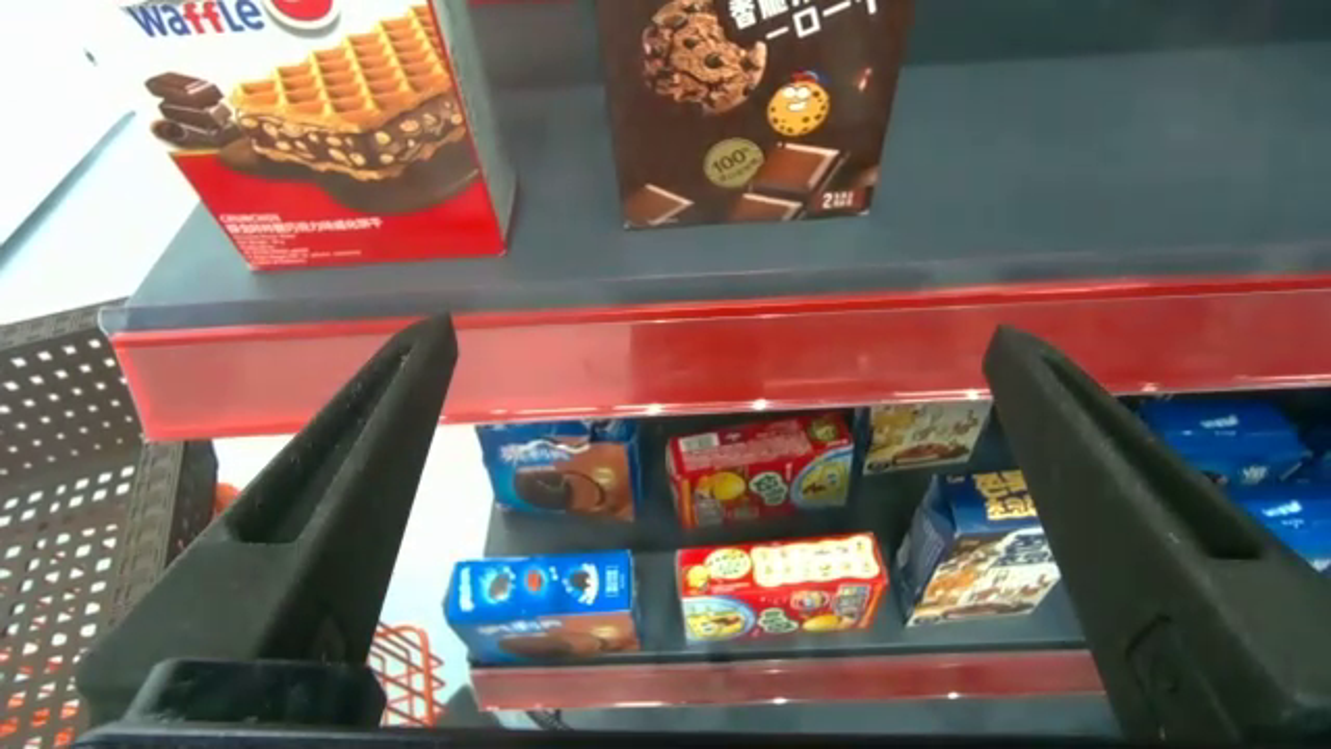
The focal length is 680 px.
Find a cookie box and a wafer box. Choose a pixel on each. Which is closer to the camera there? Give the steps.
Cookie box: at (787, 585), depth ≈ 49.0 cm
Wafer box: at (751, 82), depth ≈ 20.3 cm
Depths: 20.3 < 49.0
Closer: wafer box
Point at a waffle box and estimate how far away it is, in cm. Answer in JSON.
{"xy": [317, 113], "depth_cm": 19.9}
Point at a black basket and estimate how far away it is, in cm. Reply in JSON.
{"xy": [105, 496], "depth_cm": 34.0}
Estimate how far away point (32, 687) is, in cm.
28.3
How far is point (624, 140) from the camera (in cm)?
21.7
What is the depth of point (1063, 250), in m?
0.222
